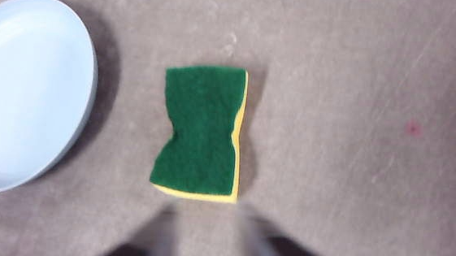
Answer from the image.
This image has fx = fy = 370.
[request] Which is closer to the end-of-arm tool, the sponge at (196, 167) or the plate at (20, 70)?
[reply] The sponge is closer.
